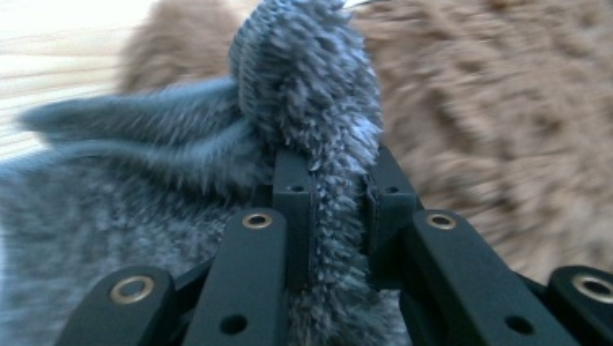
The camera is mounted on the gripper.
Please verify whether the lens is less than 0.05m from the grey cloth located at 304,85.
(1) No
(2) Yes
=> 1
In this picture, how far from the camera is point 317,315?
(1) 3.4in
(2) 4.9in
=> 1
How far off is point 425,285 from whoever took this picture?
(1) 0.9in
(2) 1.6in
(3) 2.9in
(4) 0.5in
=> 3
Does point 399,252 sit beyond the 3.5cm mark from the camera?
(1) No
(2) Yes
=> 2
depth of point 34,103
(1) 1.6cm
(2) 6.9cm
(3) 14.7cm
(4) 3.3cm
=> 3
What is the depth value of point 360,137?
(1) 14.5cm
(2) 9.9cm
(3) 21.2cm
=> 2
